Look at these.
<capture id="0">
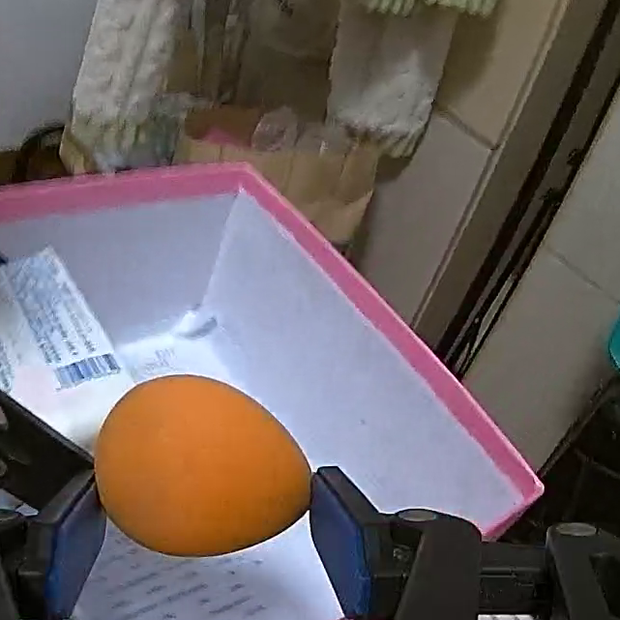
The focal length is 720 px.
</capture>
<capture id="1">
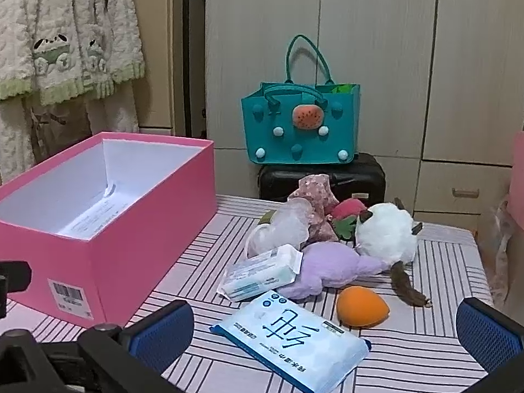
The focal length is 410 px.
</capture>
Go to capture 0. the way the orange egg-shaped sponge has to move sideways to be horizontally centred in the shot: right.
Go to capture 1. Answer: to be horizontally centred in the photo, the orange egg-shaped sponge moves left.
